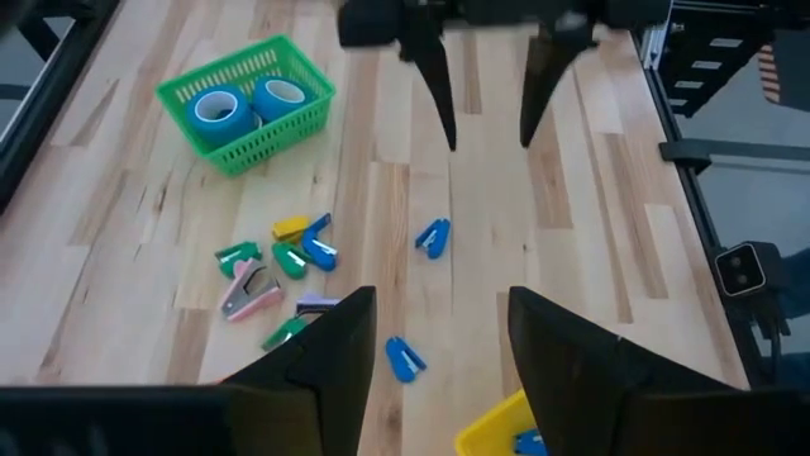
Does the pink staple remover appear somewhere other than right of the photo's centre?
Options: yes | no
yes
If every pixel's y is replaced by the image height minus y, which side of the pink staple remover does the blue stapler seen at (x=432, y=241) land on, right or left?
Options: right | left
right
